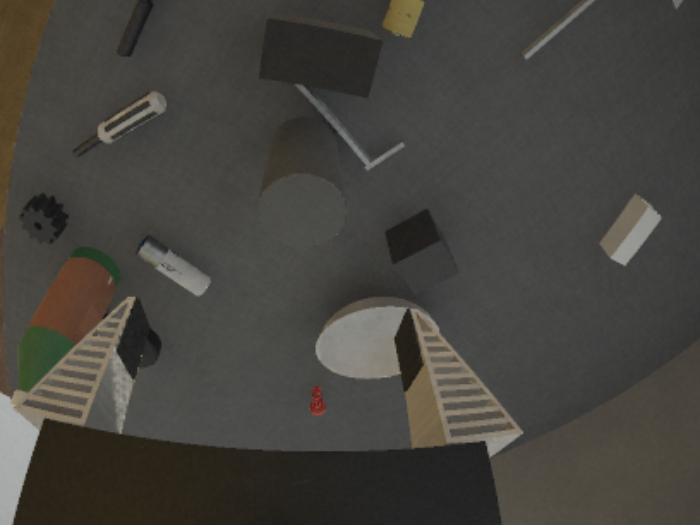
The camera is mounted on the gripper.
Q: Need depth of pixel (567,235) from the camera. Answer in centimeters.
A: 32.0 cm.
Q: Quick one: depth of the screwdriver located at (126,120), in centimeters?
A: 19.6 cm.
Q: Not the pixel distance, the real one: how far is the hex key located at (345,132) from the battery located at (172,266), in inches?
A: 7.1 in.
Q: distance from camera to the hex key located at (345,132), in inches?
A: 9.3 in.
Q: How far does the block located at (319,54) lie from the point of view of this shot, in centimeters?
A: 16.0 cm.
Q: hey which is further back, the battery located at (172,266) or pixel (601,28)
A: The battery located at (172,266).
